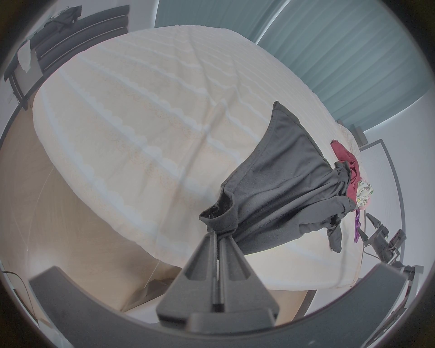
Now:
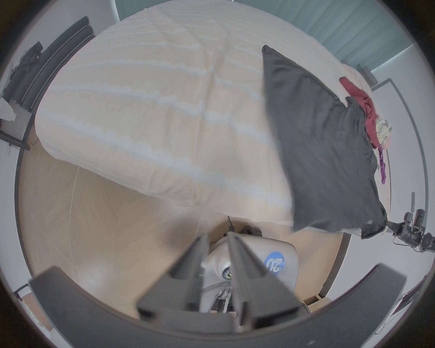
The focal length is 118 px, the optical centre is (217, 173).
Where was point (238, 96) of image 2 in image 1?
[224, 165]
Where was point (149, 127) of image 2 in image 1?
[126, 178]
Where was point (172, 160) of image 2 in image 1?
[141, 221]
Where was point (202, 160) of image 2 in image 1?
[170, 228]
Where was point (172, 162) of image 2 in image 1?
[141, 222]
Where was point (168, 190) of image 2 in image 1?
[133, 241]
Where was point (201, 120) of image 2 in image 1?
[179, 186]
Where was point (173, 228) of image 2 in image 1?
[134, 253]
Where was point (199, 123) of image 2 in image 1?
[176, 189]
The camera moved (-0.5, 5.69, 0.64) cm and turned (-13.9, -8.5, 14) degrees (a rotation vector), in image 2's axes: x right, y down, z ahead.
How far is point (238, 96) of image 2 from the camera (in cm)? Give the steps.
Match in image 1: (224, 165)
Lens distortion: too large to triangulate
Estimated depth ≈ 15.7 cm
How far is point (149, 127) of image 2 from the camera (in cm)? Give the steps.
Match in image 1: (126, 178)
Lens distortion: too large to triangulate
Estimated depth ≈ 13.0 cm
